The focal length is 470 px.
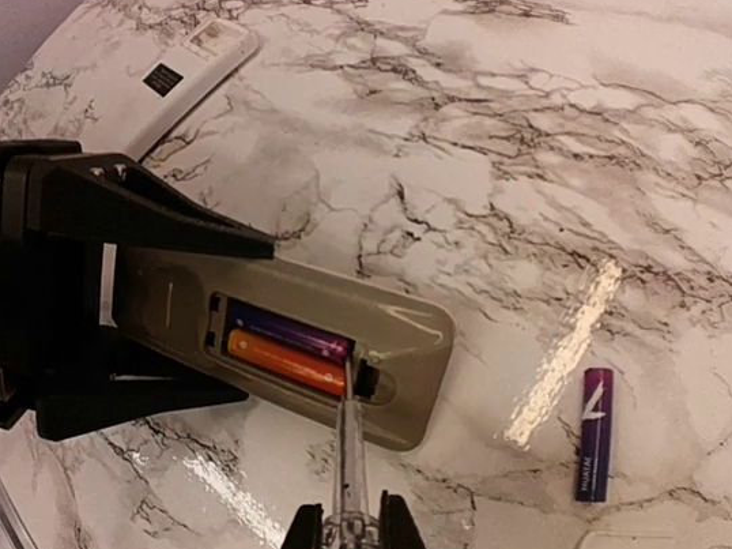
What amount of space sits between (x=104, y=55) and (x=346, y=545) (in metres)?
0.422

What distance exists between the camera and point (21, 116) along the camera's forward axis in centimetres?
35.4

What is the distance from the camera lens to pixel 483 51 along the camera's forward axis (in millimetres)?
214

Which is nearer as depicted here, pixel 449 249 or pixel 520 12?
pixel 449 249

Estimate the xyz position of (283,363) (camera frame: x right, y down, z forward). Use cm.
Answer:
(-2.5, 2.8, 14.3)

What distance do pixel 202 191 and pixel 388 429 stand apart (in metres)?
0.155

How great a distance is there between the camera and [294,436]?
0.164 meters

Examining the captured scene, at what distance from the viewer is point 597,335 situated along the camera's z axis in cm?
14.9

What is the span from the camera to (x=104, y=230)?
0.394 ft

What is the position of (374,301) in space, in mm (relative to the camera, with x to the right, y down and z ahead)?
(3, 8, 135)

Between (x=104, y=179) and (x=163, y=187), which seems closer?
(x=104, y=179)

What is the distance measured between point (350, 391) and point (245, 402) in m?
0.062

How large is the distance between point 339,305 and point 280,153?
0.114 meters

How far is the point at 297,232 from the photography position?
200 millimetres

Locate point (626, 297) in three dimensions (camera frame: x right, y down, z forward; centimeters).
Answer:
(9.4, 0.8, 15.1)

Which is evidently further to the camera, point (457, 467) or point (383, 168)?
point (383, 168)

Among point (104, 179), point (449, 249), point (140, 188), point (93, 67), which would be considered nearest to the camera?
point (104, 179)

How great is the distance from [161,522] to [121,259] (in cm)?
10.9

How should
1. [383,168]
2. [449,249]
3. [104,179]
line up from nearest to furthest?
[104,179] < [449,249] < [383,168]

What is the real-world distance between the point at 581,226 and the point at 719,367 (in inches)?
2.91

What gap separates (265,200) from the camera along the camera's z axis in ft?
0.695

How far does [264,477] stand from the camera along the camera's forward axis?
0.161 m

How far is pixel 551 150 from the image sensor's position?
182 mm
